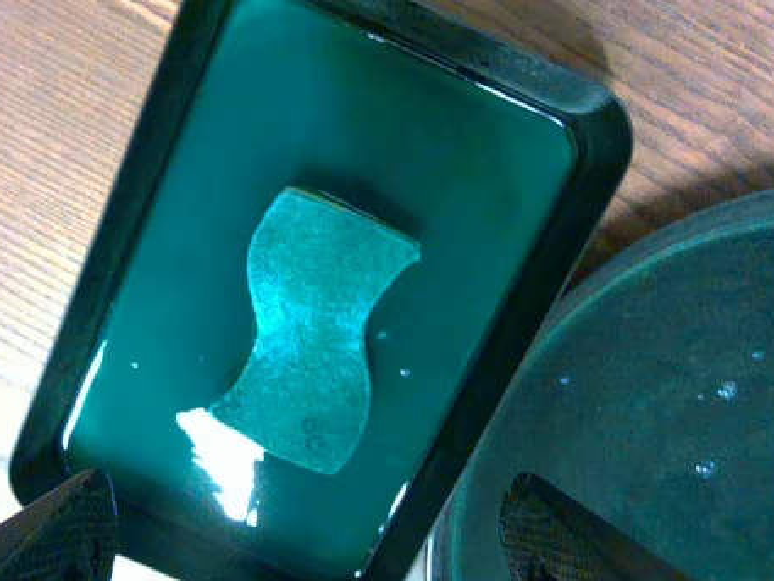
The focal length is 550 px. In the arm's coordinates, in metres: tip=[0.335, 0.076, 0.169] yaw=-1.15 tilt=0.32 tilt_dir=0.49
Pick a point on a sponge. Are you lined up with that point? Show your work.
Sponge: at (314, 331)
Going straight down, the gripper lands at: (315, 335)
Offset right in the image ≈ -0.001 m
Offset up in the image ≈ 0.001 m
Image right, in the arm's axes = (cos(yaw), sin(yaw)) = (cos(-1.15), sin(-1.15)) = (0.408, -0.913)
Image up, in the arm's axes = (-sin(yaw), cos(yaw)) = (0.913, 0.408)
Move = offset right × image right + offset up × image up = -0.001 × (0.408, -0.913) + 0.001 × (0.913, 0.408) = (0.001, 0.001) m
Goal = tip + move = (0.335, 0.076) + (0.001, 0.001) = (0.336, 0.077) m
Length of the move = √(0.001² + 0.001²) = 0.001 m
Lined up (within 0.02 m)? 0.001 < 0.02, so yes
